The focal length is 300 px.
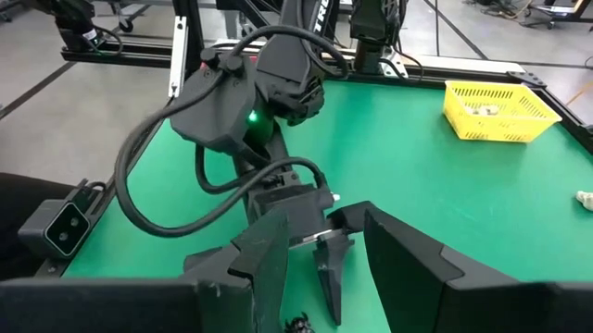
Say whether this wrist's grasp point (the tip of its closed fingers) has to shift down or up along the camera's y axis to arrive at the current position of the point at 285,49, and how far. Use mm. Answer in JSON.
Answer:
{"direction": "up", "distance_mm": 122}

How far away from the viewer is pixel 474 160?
1.552 ft

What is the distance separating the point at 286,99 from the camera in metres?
0.26

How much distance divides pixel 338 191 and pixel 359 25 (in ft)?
1.11

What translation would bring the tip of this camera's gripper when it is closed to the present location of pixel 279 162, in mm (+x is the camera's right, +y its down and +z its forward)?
(-29, -23, 150)

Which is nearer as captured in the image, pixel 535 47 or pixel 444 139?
pixel 444 139

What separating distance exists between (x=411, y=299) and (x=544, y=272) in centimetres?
37.4

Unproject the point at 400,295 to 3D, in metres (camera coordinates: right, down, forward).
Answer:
(0.025, 0.032, 0.075)

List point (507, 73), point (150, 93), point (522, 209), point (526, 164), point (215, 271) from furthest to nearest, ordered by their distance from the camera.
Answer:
point (150, 93) > point (507, 73) > point (526, 164) > point (522, 209) > point (215, 271)

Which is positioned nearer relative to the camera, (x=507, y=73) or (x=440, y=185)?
(x=440, y=185)

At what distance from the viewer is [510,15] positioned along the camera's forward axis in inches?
153.22

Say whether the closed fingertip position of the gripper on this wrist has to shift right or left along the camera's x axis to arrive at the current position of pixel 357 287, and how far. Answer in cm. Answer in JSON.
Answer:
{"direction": "right", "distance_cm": 4.8}

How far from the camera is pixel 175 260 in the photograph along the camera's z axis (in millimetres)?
318

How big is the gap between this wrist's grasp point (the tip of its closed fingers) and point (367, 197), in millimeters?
303

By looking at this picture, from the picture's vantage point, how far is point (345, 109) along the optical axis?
0.56 meters

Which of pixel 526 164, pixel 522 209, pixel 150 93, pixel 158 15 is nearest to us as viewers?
pixel 522 209

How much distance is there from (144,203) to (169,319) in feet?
1.25

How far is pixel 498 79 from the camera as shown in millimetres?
663

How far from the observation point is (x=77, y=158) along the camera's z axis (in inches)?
59.97

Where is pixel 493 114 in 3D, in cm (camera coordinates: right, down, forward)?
(35.1, -9.7, 54.0)

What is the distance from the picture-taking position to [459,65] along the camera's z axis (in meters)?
0.70

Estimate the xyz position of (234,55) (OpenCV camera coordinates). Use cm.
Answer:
(-4.7, -8.1, 21.6)

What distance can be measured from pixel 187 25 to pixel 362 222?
50.5 cm

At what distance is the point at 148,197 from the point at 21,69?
2.64 metres

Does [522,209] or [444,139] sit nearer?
[522,209]

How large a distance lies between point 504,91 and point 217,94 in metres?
0.56

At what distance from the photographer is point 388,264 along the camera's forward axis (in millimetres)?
81
